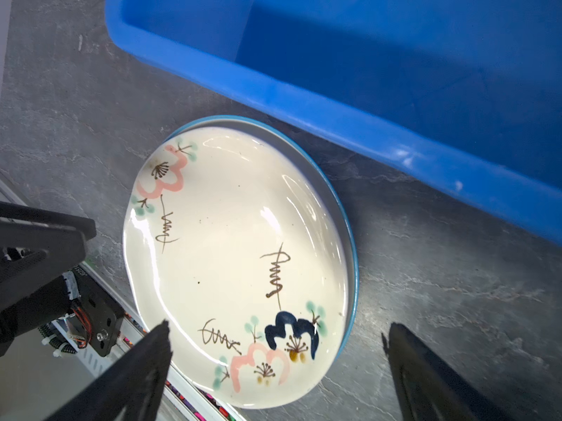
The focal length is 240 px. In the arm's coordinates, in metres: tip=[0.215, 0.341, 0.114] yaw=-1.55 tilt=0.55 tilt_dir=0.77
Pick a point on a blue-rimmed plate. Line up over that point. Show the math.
Blue-rimmed plate: at (353, 255)
Where the gripper would land: (315, 278)
Gap right in the image: about 0.024 m
Gap up in the image: about 0.016 m
Image right, in the arm's axes = (cos(yaw), sin(yaw)) = (cos(-1.55), sin(-1.55)) = (0.021, -1.000)
Image up, in the arm's axes = (-sin(yaw), cos(yaw)) = (1.000, 0.021)
Move = gap right * image right + gap up * image up = 0.024 * (0.021, -1.000) + 0.016 * (1.000, 0.021) = (0.017, -0.024) m
Goal = tip + move = (0.215, 0.341) + (0.017, -0.024) = (0.232, 0.317) m
Length of the move = sqrt(0.017^2 + (-0.024)^2) = 0.029 m
Lined up before the move (within 0.02 m)? 0.029 >= 0.02, so no
